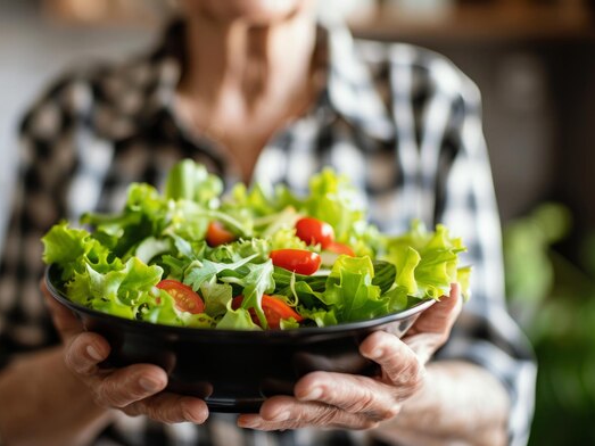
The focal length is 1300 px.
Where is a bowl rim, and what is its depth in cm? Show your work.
Location: (232, 332)
Opposite edges: (51, 295), (430, 305)
Span in the image = √((430 - 51)² + (305 - 295)²) = 379 px
Physical span ≈ 21.9 cm
Depth = focal length × physical span / span in the image = 1300 × 21.9 / 379 = 75.1 cm
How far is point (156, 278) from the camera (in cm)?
74.2
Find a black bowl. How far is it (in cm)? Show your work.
Location: (237, 354)
Opposite edges: (49, 289), (401, 333)
Span in the image = √((401 - 49)² + (333 - 289)²) = 355 px
Physical span ≈ 19.8 cm
Depth = focal length × physical span / span in the image = 1300 × 19.8 / 355 = 72.5 cm
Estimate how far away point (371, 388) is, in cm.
76.0
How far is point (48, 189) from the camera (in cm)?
118.7
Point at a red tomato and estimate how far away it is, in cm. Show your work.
Location: (270, 311)
Opposite edges: (232, 303), (302, 318)
Span in the image = √((302 - 232)² + (318 - 303)²) = 72 px
Physical span ≈ 4.0 cm
Depth = focal length × physical span / span in the image = 1300 × 4.0 / 72 = 72.2 cm
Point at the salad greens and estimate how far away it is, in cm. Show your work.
Location: (248, 256)
Opposite edges: (47, 249), (467, 270)
Span in the image = √((467 - 47)² + (270 - 249)²) = 421 px
Physical span ≈ 25.6 cm
Depth = focal length × physical span / span in the image = 1300 × 25.6 / 421 = 79.0 cm
